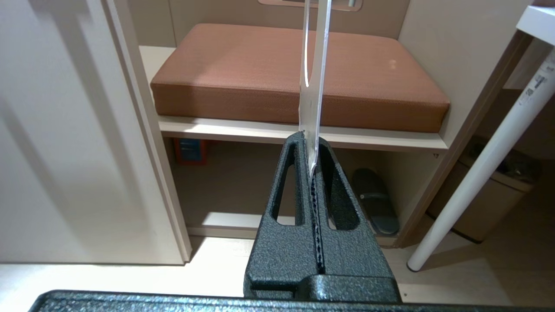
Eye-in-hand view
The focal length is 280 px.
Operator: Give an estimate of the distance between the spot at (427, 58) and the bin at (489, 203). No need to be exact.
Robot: I'd say 49 cm.
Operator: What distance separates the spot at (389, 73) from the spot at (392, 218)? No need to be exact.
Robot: Looks like 46 cm.
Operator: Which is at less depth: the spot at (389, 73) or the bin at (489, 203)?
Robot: The nearer one is the spot at (389, 73).
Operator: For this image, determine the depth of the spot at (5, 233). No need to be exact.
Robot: 71 cm or so.
